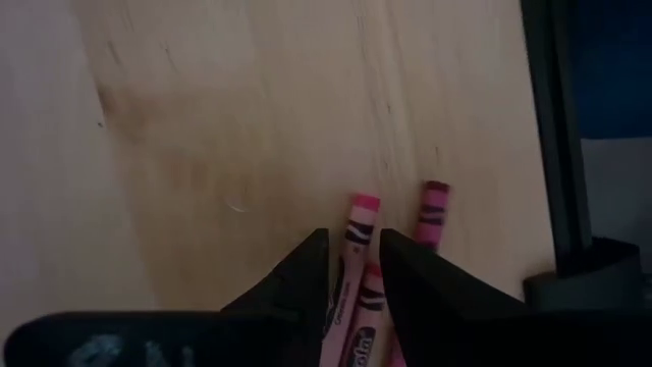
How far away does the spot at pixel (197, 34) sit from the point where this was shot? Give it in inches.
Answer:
3.8
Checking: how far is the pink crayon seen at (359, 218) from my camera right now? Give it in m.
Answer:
0.109
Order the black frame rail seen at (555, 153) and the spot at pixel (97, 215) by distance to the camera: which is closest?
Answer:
spot at pixel (97, 215)
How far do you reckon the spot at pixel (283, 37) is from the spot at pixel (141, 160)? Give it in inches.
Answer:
2.2
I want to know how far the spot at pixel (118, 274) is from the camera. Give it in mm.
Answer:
96
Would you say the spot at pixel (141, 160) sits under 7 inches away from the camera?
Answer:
yes
